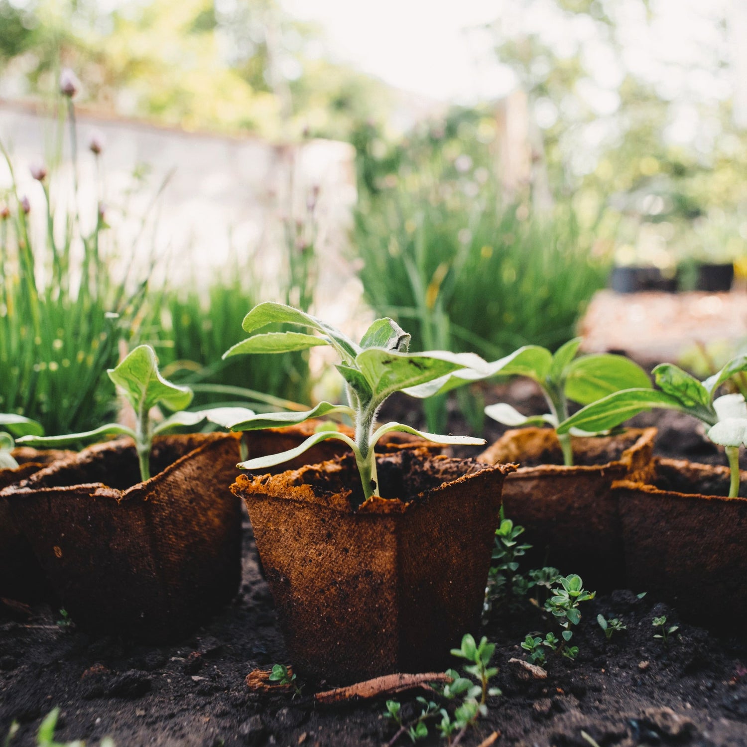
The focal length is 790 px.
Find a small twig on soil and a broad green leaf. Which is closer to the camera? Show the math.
Small twig on soil: at (381, 686), depth ≈ 23.0 cm
Broad green leaf: at (618, 409), depth ≈ 27.5 cm
Compare the depths: 23.0 < 27.5
Closer: small twig on soil
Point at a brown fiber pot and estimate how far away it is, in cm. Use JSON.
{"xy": [376, 560], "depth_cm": 23.3}
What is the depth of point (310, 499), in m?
0.24
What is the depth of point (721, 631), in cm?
26.1
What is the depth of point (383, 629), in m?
0.24
